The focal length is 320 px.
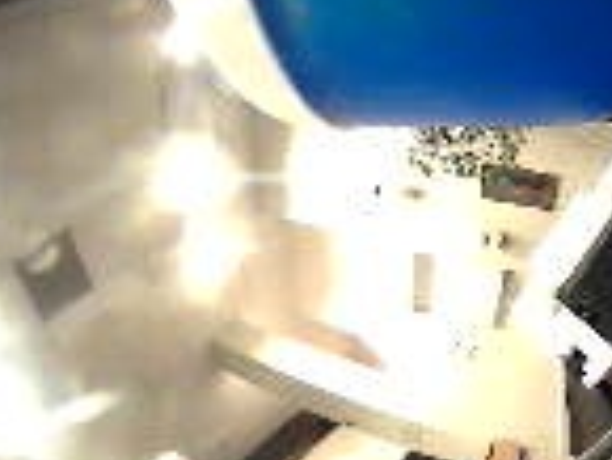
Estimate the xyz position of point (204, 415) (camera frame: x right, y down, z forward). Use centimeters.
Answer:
(-145.7, 224.1, 385.3)

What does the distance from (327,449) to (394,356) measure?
5.557 ft

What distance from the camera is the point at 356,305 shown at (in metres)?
4.151

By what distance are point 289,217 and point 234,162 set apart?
94.2 cm

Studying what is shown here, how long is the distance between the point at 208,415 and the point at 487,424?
3412 mm

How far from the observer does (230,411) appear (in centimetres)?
412.1

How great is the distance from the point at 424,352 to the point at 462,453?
4.914ft

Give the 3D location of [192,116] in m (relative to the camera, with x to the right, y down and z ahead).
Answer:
(-1.296, -1.224, 3.595)

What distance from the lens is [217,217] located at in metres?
4.001

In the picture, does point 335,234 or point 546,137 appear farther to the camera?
point 335,234

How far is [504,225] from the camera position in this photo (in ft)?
8.417

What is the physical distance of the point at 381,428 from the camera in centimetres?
273.2

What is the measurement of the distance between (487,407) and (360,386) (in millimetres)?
1282

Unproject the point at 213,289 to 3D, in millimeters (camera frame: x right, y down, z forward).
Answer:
(-1141, 673, 4014)

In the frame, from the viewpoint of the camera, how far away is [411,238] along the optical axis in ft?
10.550

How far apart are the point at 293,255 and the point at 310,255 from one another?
0.322 meters

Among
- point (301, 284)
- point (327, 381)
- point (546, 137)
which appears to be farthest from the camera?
point (301, 284)

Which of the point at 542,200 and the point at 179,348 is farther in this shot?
the point at 179,348

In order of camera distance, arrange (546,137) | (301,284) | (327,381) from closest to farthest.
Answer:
1. (546,137)
2. (327,381)
3. (301,284)

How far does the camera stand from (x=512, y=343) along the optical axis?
2.947 m

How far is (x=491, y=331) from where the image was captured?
3205 mm

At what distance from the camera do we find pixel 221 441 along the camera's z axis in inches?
157.09

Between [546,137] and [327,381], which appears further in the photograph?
[327,381]
